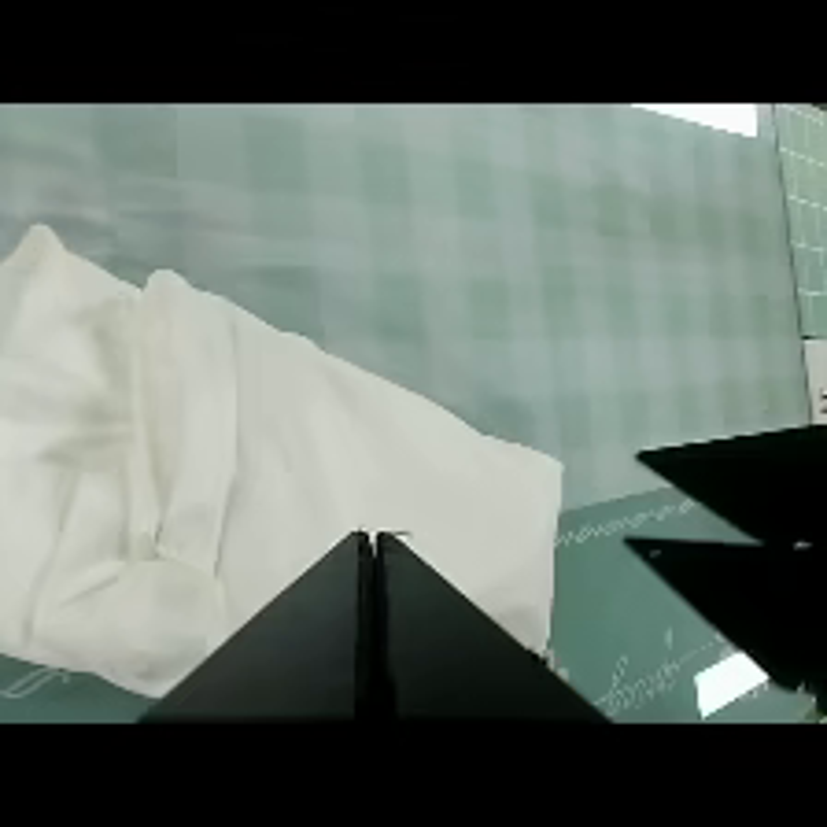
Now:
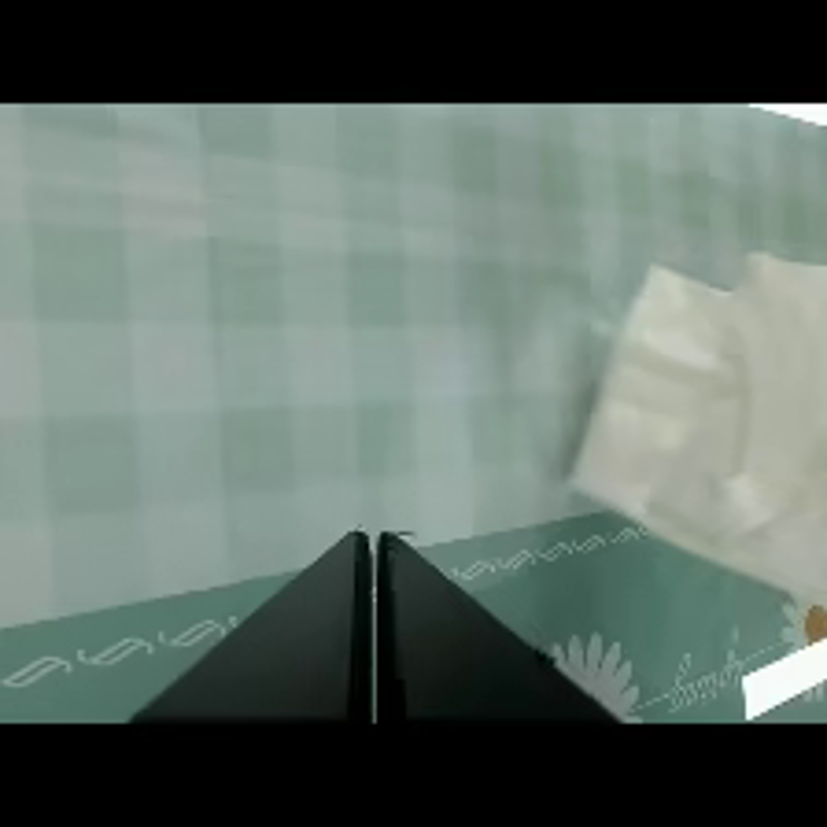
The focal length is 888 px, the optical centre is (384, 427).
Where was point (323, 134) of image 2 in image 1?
[231, 151]
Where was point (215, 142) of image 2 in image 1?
[118, 161]
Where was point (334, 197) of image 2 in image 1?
[244, 214]
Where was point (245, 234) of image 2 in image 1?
[152, 253]
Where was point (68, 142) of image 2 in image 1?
out of view
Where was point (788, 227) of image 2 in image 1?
[706, 232]
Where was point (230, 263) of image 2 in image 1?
[138, 284]
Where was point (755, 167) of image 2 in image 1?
[671, 175]
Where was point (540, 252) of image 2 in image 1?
[459, 264]
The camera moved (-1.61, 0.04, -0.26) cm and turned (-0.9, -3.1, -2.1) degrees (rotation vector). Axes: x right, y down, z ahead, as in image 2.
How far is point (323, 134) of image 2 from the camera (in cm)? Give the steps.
In image 1: (231, 151)
Lens distortion: small
With the camera's turn undone = (231, 151) rotated by (0.9, 3.1, 2.1) degrees = (290, 133)
Parallax in x = 290 - 323 = -33 px
Pixels from centre = 290 - 384 = -94 px
Depth = (focal length × move right - pixels from centre × move ahead) / parallax = (888 × (-1.61) - (-94) × (-0.26)) / (-33) = (-1429.68 - 24.44) / (-33) = -1454.12 / (-33) = 44.1 cm
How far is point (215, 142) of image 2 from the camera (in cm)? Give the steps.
In image 1: (118, 161)
Lens distortion: small
With the camera's turn undone = (118, 161) rotated by (0.9, 3.1, 2.1) degrees = (178, 141)
Parallax in x = 178 - 215 = -37 px
Pixels from centre = 178 - 384 = -206 px
Depth = (focal length × move right - pixels from centre × move ahead) / parallax = (888 × (-1.61) - (-206) × (-0.26)) / (-37) = (-1429.68 - 53.56) / (-37) = -1483.24 / (-37) = 40.1 cm
